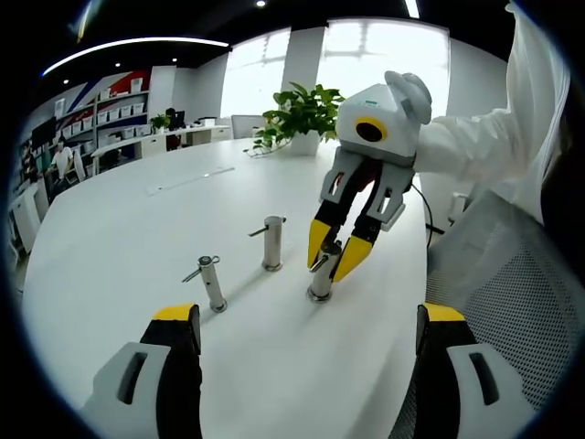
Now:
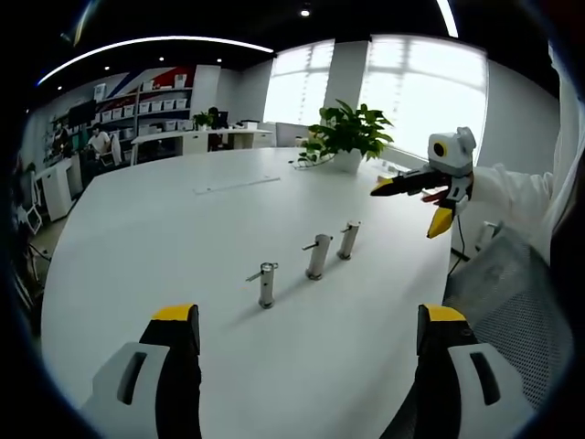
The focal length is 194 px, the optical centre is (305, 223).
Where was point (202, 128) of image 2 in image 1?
[159, 131]
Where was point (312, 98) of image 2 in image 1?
[268, 88]
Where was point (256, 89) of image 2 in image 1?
[212, 85]
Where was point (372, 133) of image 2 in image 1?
[329, 113]
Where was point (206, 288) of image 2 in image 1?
[155, 295]
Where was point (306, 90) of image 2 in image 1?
[262, 80]
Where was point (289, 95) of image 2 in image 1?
[245, 88]
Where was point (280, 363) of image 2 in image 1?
[242, 375]
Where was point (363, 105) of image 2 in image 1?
[318, 86]
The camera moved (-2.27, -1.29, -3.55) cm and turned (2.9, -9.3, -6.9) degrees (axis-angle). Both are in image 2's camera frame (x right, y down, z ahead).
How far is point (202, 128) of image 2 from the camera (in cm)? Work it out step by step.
Match in image 1: (159, 131)
Lens distortion: too large to triangulate
Estimated depth ≈ 266.0 cm
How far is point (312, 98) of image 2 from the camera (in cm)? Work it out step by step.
Match in image 1: (268, 88)
Lens distortion: too large to triangulate
Estimated depth ≈ 294.8 cm
